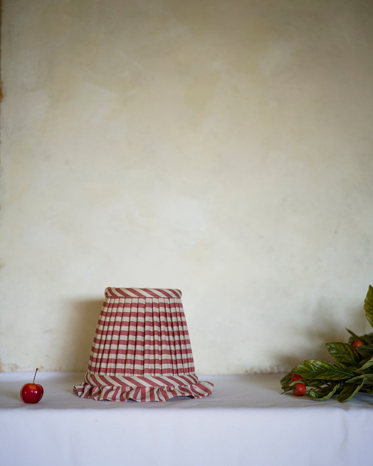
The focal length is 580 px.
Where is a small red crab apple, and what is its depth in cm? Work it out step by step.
Position in the image: (31, 392)
Endpoints: (25, 402), (37, 369)
Size in the image = sqrt((37 - 25)^2 + (402 - 369)^2) = 35 px
Actual size: about 4.5 cm
Distance from the camera = focal length * actual size / size in the image = 580 * 4.5 / 35 = 74.6 cm
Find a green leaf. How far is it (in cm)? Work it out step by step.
Position in the image: (322, 370)
Endpoints: (294, 367), (354, 374)
Size in the image = sqrt((354 - 294)^2 + (374 - 367)^2) = 60 px
Actual size: about 8.2 cm
Distance from the camera = focal length * actual size / size in the image = 580 * 8.2 / 60 = 79.3 cm
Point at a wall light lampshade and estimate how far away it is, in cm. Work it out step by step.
Position in the image: (142, 349)
Endpoints: (139, 401), (145, 289)
Size in the image = sqrt((145 - 139)^2 + (401 - 289)^2) = 112 px
Actual size: about 15.1 cm
Distance from the camera = focal length * actual size / size in the image = 580 * 15.1 / 112 = 78.2 cm
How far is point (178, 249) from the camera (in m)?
0.994
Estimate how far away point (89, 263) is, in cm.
97.9
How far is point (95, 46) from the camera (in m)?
1.038
